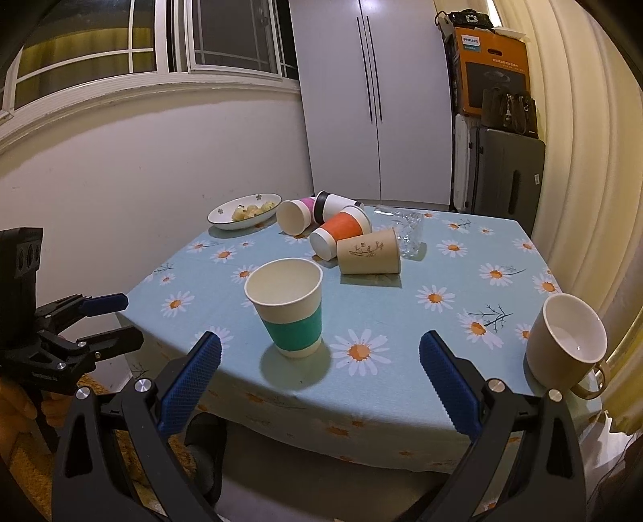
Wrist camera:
Along whichever side is longest, how long is the teal-banded paper cup seen at 284,288?
10.2 cm
Find the true width of the teal-banded paper cup seen at 284,288.
6.1 cm
